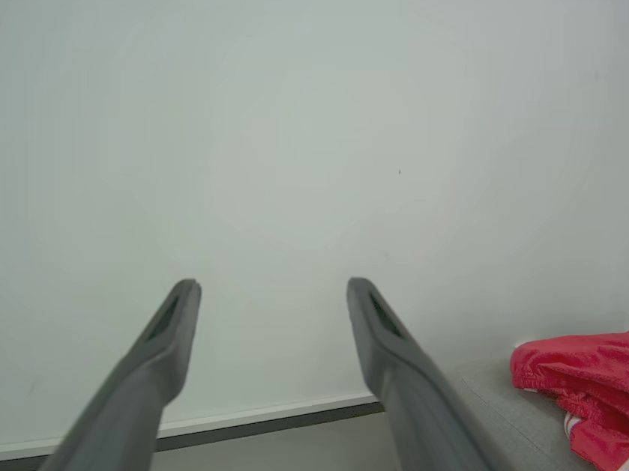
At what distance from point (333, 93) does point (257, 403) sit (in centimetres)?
62.4

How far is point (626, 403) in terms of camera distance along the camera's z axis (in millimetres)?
476

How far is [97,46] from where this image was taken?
1.415ft

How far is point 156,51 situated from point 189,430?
0.67 m

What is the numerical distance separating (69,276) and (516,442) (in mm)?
673

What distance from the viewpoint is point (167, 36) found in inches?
18.32

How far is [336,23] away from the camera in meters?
0.56

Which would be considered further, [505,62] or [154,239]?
[505,62]

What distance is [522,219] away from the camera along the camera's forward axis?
89.5cm

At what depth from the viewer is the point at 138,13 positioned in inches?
17.39

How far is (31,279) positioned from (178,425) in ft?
1.31

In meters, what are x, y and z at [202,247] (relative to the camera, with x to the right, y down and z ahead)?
(-0.183, 0.019, 0.580)

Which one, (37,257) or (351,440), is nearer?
(37,257)

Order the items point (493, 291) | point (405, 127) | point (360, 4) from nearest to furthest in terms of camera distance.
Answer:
point (360, 4) < point (405, 127) < point (493, 291)

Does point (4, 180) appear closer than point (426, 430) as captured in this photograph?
No

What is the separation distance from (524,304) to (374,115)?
0.72m

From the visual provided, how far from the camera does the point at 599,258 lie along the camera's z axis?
108.5 cm

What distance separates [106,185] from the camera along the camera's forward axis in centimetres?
48.3

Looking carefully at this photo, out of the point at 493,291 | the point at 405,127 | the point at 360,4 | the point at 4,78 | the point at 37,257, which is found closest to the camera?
the point at 4,78

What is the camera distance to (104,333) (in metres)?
0.55

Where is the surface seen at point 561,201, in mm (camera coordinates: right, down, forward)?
(574, -77, 926)

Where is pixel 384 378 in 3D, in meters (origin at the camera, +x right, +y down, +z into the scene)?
(0.016, 0.033, 0.085)

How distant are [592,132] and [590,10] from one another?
0.25m
